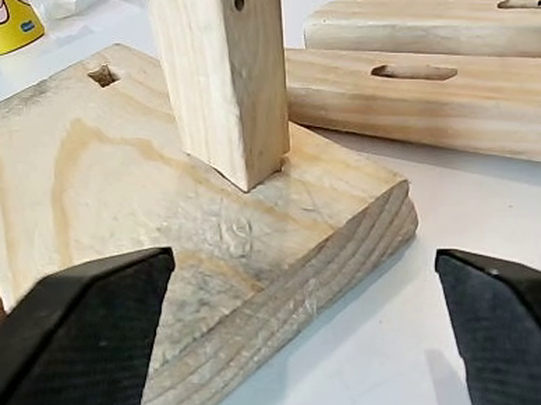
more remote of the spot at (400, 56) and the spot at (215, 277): the spot at (400, 56)
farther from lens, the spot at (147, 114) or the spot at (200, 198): the spot at (147, 114)
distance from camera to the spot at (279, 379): 111 mm
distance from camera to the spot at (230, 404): 110 mm
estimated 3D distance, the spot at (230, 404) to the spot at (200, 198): 61 mm
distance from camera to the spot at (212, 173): 140 mm
